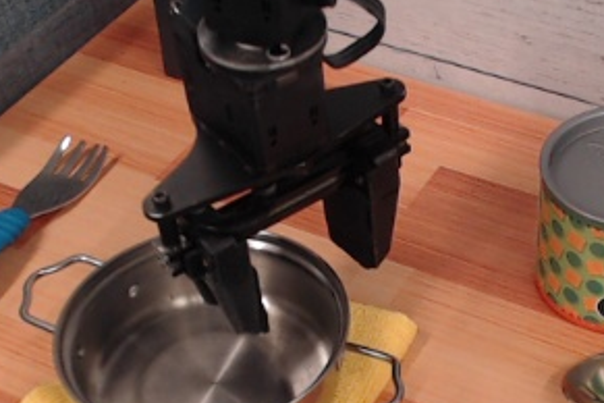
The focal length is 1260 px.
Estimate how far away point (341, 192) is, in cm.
46.5
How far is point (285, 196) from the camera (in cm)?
43.3
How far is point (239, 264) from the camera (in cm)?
42.2
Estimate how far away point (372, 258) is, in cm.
47.1
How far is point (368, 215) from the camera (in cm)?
45.6
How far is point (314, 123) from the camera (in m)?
0.414
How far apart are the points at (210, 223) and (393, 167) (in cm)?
7.1
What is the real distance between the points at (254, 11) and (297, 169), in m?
0.060
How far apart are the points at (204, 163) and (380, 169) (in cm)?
6.3
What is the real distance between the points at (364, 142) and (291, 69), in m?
0.065
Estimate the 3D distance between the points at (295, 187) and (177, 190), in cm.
4.5
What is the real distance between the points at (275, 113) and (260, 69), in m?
0.022
